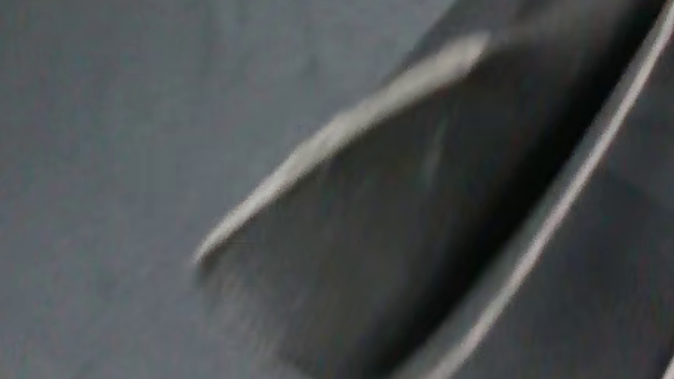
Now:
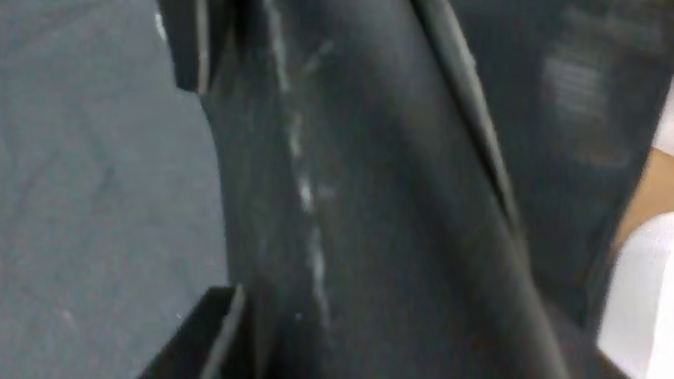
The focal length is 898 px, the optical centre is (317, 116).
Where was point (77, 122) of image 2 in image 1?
[299, 14]
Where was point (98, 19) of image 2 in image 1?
out of view
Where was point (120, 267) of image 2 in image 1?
[314, 140]
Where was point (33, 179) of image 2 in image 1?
[254, 54]
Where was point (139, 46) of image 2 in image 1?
out of view
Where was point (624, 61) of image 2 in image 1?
out of view
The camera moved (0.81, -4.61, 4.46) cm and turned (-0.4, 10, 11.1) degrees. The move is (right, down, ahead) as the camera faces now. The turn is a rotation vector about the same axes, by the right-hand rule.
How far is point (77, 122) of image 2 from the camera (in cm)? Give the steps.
Same point in image 1: (299, 14)
Lens distortion: small
Without the rotation = (299, 14) rotated by (0.4, -10, -11.1) degrees = (120, 26)
Parallax in y = 26 - 122 = -96 px
Pixels from centre = 26 - 116 = -90 px
Depth = (focal length * move down - pixels from centre * move ahead) / parallax = (898 * (-4.61) - (-90) * 4.46) / (-96) = (-4139.78 - (-401.4)) / (-96) = -3738.38 / (-96) = 38.9 cm
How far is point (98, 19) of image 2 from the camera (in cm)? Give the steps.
Same point in image 1: out of view, so can't triangulate
Depth ≈ 41.2 cm
